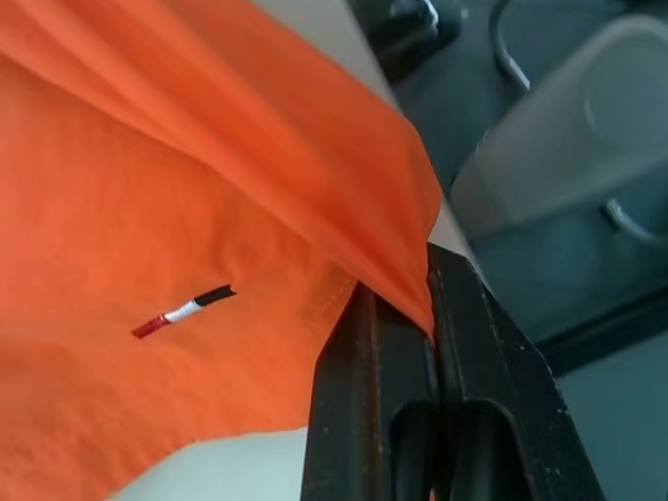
Input: Can you tell how far the spot at pixel (214, 425) is from the camera, in cm?
Output: 14.6
Input: please estimate depth for the spot at pixel (102, 428)
Measure in cm.
Output: 16.3
Input: Which object lies further away from the lens, the spot at pixel (408, 306) or the spot at pixel (439, 72)?
Output: spot at pixel (439, 72)
Input: Which lies at the greater depth: the spot at pixel (335, 441) or the spot at pixel (168, 190)?
Output: spot at pixel (168, 190)
Input: depth of the spot at pixel (581, 286)
Measure in cm.
Output: 81.4
Input: How far are the spot at pixel (335, 441) and the spot at pixel (581, 286) from each other, in cm?
Output: 86.1
